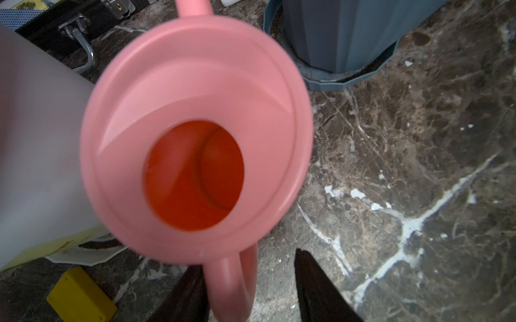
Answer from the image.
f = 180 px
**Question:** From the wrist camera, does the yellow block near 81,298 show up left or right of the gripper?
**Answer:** Left.

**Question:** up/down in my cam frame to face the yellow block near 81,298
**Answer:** Down.

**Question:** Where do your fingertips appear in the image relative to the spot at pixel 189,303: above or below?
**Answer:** Above.

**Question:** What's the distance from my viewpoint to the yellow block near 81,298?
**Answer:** 166 mm.

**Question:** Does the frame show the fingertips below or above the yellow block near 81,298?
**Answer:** Above.

